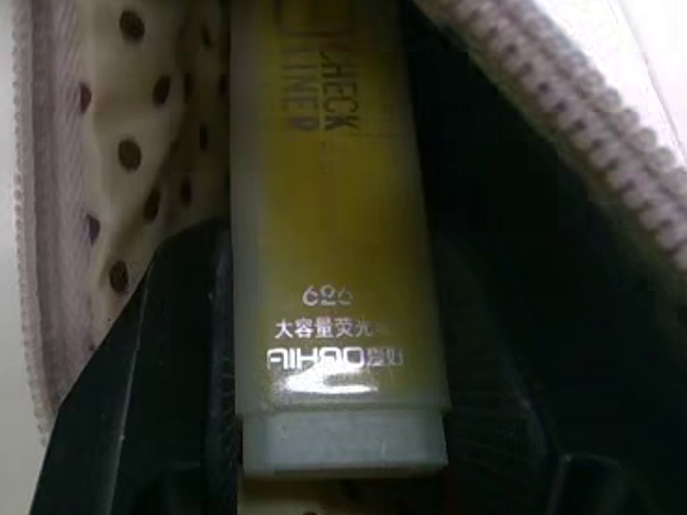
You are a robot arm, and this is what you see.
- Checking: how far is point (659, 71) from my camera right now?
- Approx. 35.7 centimeters
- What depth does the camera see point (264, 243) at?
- Approx. 8.2 centimeters
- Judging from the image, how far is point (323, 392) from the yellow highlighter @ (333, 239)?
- Approx. 1.7 centimeters
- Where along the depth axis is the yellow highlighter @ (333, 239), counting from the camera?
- Approx. 8.4 centimeters
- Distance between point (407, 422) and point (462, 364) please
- Approx. 0.8 centimeters
